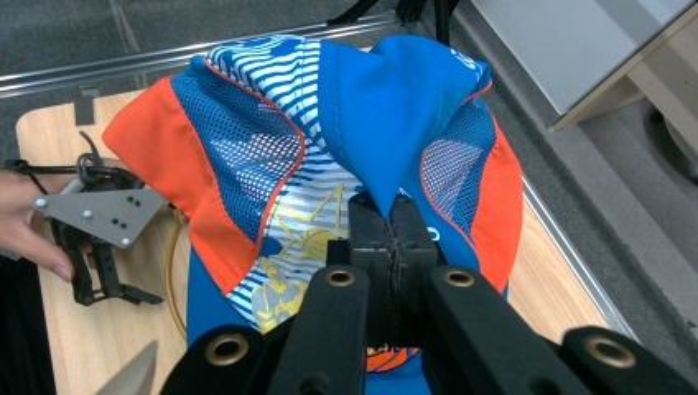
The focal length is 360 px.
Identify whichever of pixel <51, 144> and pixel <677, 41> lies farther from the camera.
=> pixel <677, 41>
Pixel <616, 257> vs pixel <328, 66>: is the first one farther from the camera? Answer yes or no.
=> yes
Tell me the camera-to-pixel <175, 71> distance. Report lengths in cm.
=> approximately 128.0 centimetres
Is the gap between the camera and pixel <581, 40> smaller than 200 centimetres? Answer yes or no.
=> yes
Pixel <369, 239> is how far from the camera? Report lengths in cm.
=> approximately 8.5 centimetres
